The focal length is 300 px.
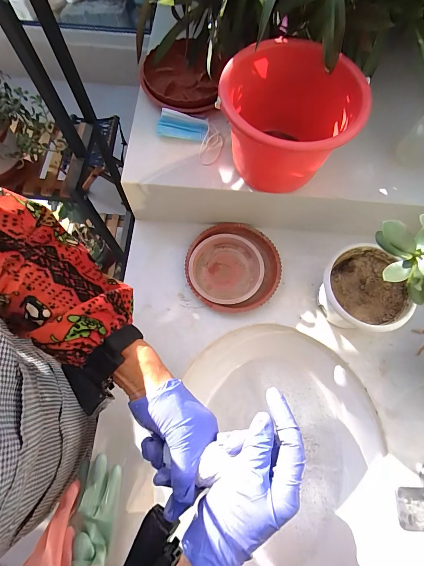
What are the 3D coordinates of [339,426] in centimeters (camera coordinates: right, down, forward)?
(25.6, 28.6, 60.4)

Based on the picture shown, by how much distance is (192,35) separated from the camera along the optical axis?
1.830 feet

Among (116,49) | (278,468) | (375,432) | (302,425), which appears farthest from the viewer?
(116,49)

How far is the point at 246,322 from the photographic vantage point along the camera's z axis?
1.757 ft

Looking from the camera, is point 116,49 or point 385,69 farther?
point 116,49

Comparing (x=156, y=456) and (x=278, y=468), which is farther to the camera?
(x=156, y=456)

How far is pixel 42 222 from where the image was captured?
33.9cm

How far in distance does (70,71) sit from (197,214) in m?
0.513

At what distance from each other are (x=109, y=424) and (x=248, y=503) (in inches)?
11.85

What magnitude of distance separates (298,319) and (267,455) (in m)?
0.303

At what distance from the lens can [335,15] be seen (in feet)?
1.172

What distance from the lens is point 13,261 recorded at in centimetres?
29.4

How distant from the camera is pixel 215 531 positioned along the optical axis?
25.1 centimetres

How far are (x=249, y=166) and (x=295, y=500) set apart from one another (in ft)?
1.352

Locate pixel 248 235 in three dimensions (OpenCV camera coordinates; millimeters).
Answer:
(69, -90, 579)

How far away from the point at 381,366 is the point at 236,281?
292 mm

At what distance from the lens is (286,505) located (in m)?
0.253

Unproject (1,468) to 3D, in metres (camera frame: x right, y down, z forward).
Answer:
(-0.175, 0.154, 0.251)

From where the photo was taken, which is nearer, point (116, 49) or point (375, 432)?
point (375, 432)

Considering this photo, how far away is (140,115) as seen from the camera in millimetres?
511

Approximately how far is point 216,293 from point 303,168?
0.250 meters

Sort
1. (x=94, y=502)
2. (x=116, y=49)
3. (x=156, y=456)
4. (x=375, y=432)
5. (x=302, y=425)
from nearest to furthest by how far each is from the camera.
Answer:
1. (x=156, y=456)
2. (x=94, y=502)
3. (x=375, y=432)
4. (x=302, y=425)
5. (x=116, y=49)

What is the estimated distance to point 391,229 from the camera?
1.128 ft
